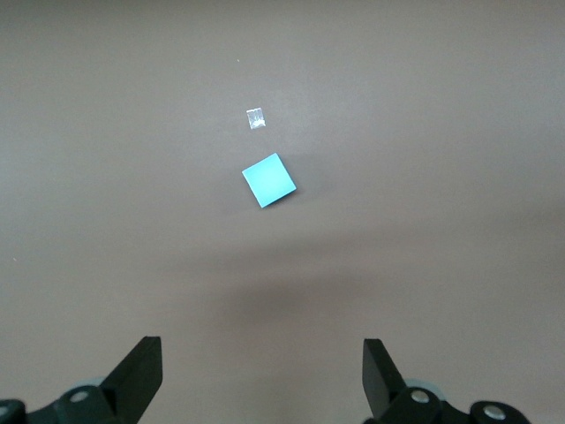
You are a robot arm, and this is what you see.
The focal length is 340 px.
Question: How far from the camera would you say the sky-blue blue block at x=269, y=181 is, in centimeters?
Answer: 52.8

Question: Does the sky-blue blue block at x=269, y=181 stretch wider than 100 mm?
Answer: nope

